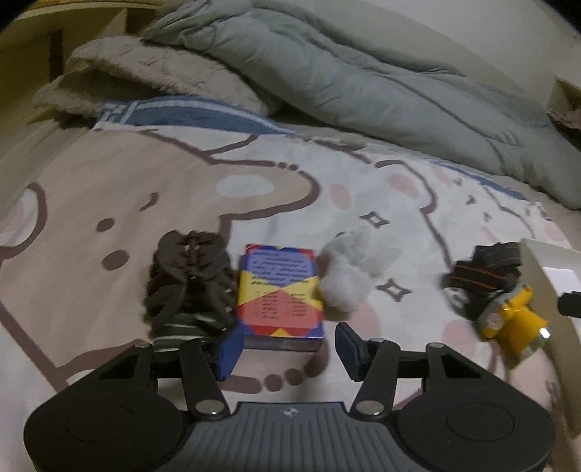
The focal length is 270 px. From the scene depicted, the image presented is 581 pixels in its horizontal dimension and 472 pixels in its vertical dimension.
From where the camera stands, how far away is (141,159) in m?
0.281

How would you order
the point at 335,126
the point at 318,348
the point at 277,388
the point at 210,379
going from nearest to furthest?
1. the point at 210,379
2. the point at 277,388
3. the point at 318,348
4. the point at 335,126

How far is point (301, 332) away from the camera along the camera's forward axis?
178 millimetres

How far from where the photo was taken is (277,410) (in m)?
0.061

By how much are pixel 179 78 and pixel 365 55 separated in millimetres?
497

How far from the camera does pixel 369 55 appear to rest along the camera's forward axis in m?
0.629

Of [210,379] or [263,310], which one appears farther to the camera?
[263,310]

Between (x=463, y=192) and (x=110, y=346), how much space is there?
1.648 ft

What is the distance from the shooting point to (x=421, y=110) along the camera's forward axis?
51.8 cm

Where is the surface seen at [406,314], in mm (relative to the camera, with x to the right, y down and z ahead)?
(101, 43, 219)

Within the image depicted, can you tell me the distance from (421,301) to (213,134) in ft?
1.134

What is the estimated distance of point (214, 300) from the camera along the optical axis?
0.523ft

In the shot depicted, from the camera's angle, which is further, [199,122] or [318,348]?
[199,122]

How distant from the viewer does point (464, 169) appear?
21.26 inches

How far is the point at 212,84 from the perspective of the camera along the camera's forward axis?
373mm

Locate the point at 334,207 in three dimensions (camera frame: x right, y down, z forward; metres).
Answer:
(0.050, -0.067, 0.305)

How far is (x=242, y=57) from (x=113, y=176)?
327 mm

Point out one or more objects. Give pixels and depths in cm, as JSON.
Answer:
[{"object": "colourful card box", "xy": [280, 291], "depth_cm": 19.9}, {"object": "fluffy pillow", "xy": [153, 76], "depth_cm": 32.3}]
